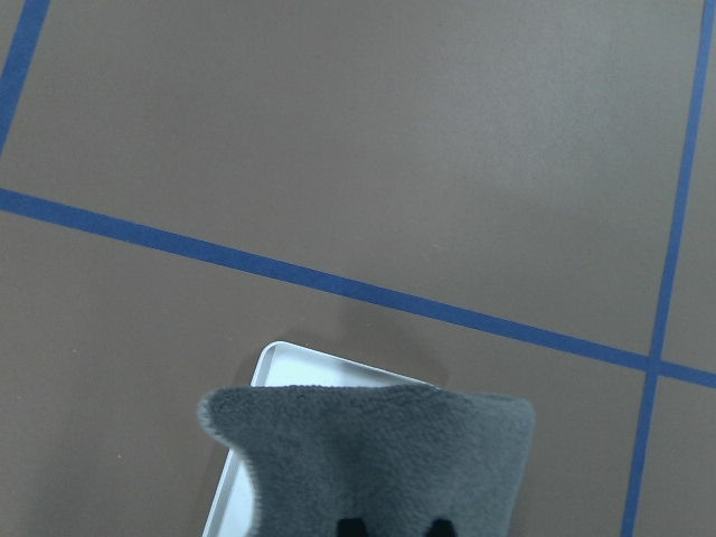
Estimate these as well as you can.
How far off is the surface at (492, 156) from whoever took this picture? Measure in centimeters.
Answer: Looks like 31.5 centimeters.
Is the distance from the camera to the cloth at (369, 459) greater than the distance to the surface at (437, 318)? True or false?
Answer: false
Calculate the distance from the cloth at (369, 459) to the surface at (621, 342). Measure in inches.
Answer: About 9.1 inches.
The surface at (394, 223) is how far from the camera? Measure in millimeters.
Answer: Maybe 295 millimeters.
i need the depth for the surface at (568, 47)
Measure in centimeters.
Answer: Depth: 33.6 centimeters.
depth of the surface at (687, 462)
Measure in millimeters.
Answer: About 349 millimeters from the camera.
